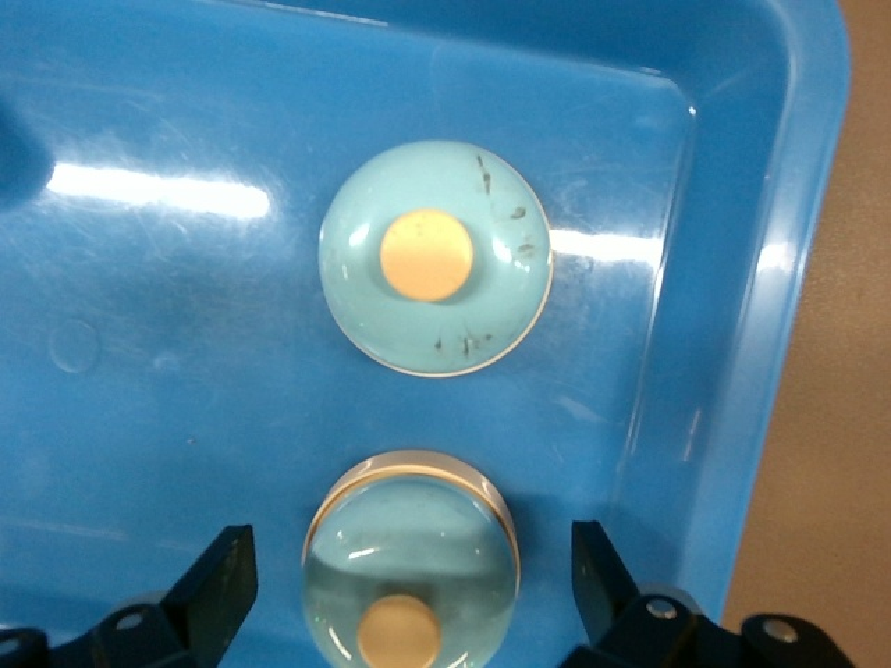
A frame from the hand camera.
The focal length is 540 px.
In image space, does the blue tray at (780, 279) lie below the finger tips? no
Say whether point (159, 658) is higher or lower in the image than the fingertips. lower
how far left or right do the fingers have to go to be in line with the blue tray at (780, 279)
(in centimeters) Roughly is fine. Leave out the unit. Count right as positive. +9
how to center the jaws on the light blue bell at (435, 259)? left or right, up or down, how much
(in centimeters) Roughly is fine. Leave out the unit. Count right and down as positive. (+1, -8)
